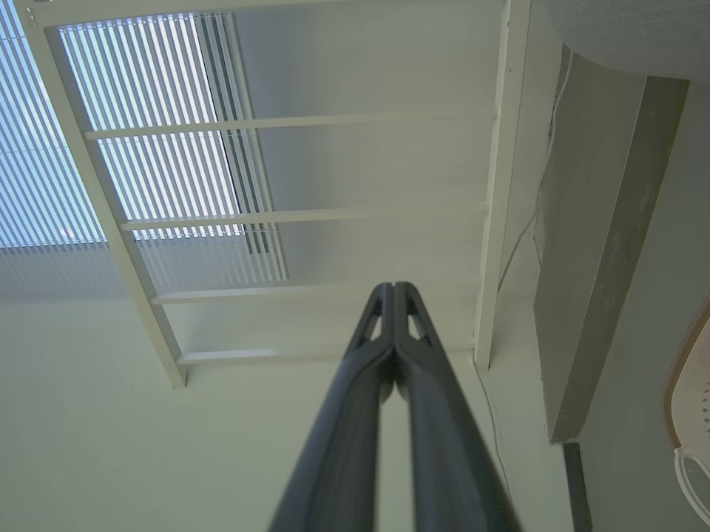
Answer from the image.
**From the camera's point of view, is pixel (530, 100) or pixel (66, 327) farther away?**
pixel (66, 327)

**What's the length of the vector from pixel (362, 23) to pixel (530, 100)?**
about 43.0 centimeters

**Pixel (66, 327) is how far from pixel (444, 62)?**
about 131.0 centimeters

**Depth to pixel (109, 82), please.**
about 75.5 centimeters

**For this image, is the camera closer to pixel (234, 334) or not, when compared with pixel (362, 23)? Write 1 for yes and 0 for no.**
0

